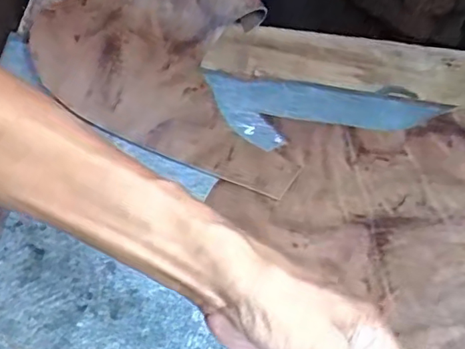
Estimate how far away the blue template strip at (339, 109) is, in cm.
55.0
